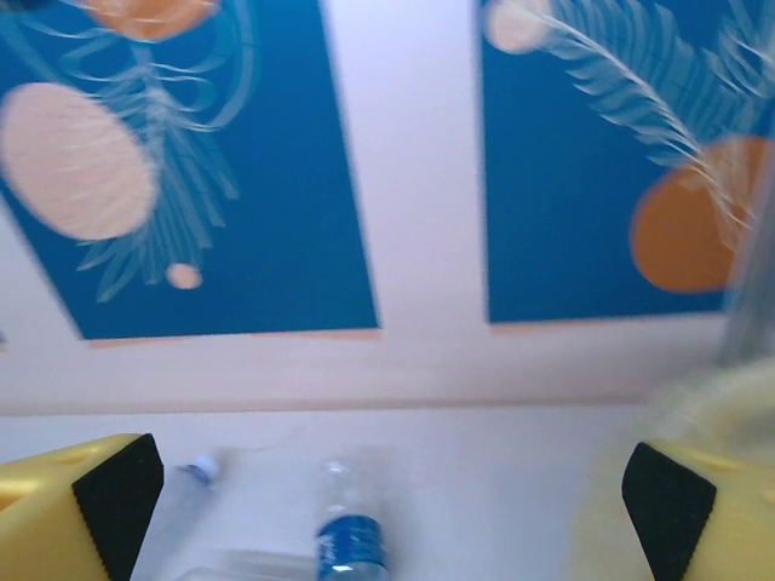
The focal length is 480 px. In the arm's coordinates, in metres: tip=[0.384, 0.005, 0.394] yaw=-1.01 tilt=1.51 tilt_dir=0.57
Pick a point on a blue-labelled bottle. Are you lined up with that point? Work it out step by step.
Blue-labelled bottle: pixel (351, 539)
Where the gripper would land if lowered vertically: below the image
Gap right in the image ≈ -0.075 m
Gap up in the image ≈ 0.184 m
Image right, in the arm's axes = (cos(yaw), sin(yaw)) = (cos(-1.01), sin(-1.01)) = (0.532, -0.847)
Image up, in the arm's axes = (-sin(yaw), cos(yaw)) = (0.847, 0.532)
Move = gap right * image right + gap up * image up = -0.075 * (0.532, -0.847) + 0.184 * (0.847, 0.532) = (0.116, 0.161) m
New position = tip + move = (0.384, 0.005) + (0.116, 0.161) = (0.500, 0.166) m
Length of the move = sqrt(0.116^2 + 0.161^2) = 0.198 m
Lined up (within 0.02 m)? 0.198 >= 0.02, so no
